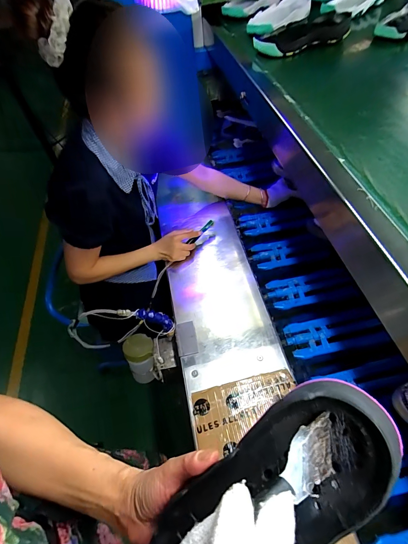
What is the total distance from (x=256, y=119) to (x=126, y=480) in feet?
4.533

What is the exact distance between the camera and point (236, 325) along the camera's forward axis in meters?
0.714

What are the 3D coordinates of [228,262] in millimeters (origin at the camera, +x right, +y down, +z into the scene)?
(73, -26, 843)

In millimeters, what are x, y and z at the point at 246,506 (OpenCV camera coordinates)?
(24, 133, 161)

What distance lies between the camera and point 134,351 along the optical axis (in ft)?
2.321

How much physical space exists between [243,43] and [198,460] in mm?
1076

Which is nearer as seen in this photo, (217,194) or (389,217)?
(389,217)

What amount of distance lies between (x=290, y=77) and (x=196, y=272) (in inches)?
22.68

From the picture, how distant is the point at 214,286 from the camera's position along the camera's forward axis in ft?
2.618

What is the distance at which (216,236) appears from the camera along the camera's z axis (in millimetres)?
908

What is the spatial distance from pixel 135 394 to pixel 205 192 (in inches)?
46.12

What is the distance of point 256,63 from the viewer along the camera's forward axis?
2.404ft

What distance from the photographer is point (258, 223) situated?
975 millimetres

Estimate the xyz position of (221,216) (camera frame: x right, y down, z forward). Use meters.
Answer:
(0.061, -0.191, 1.000)

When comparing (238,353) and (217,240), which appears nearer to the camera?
(238,353)

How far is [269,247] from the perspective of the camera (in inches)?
35.70

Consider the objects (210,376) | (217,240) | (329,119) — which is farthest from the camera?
(217,240)

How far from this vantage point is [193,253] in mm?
870

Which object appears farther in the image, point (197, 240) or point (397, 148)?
point (197, 240)

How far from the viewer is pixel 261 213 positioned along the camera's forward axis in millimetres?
1005

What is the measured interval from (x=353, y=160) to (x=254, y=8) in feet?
2.604

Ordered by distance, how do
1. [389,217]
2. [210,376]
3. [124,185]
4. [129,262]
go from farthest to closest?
1. [129,262]
2. [124,185]
3. [210,376]
4. [389,217]

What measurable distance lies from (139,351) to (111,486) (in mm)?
436
